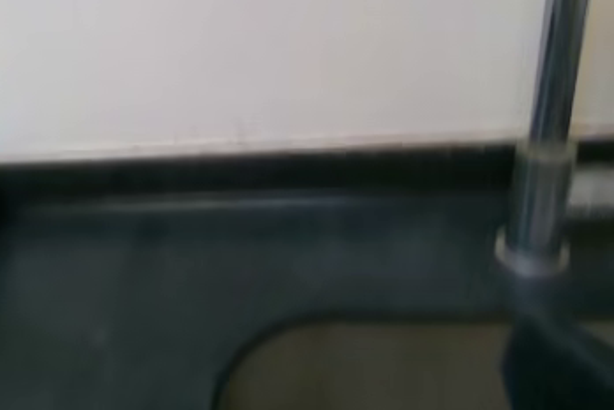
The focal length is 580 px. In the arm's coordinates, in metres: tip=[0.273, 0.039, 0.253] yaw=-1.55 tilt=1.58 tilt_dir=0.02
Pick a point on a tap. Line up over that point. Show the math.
Tap: at (569, 37)
Spot straight below the gripper: below the picture
Gap right in the picture ≈ 0.184 m
Gap up in the picture ≈ 0.248 m
Picture right, in the arm's axes = (cos(yaw), sin(yaw)) = (cos(-1.55), sin(-1.55)) = (0.021, -1.000)
Picture up, in the arm's axes = (-sin(yaw), cos(yaw)) = (1.000, 0.021)
Move = gap right × picture right + gap up × picture up = 0.184 × (0.021, -1.000) + 0.248 × (1.000, 0.021) = (0.252, -0.179) m
New position = tip + move = (0.273, 0.039) + (0.252, -0.179) = (0.525, -0.140) m
Length of the move = √(0.252² + (-0.179)²) = 0.309 m
Lined up before the move (within 0.02 m)? 0.309 ≥ 0.02, so no
